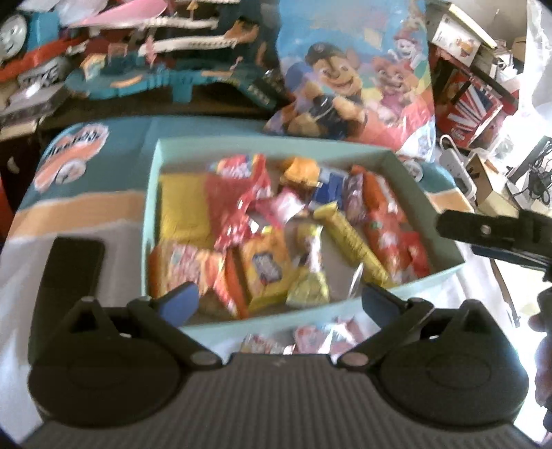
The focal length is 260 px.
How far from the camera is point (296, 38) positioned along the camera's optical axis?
0.427m

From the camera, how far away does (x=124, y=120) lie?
1.296 ft

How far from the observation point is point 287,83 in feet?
1.374

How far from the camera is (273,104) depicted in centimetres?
47.1

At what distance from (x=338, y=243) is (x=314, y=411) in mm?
284

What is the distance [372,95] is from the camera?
1.401ft

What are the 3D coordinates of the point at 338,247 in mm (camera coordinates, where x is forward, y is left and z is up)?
(319, -76, -32)

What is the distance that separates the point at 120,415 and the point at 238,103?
52.2cm

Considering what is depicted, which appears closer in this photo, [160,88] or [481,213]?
[160,88]

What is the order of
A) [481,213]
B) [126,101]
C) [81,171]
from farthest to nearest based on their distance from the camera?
[481,213] → [126,101] → [81,171]

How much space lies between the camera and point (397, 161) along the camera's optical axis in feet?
1.321

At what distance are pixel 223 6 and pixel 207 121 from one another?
1.088 ft

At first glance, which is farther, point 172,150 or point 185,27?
point 185,27

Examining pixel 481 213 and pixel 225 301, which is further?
pixel 481 213

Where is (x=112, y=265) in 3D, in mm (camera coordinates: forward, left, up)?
(237, 181, -48)

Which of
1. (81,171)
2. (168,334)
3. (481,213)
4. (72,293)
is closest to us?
(168,334)

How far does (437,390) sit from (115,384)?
0.248ft

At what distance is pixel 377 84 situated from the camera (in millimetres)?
442

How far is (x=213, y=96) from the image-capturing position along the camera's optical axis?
473 mm

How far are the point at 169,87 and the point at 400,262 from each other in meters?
0.533

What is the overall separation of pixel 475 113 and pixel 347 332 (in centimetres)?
77.1

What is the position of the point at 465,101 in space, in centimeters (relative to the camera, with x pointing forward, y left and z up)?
(56.6, -57.0, 36.9)

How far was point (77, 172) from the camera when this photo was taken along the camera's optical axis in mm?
301
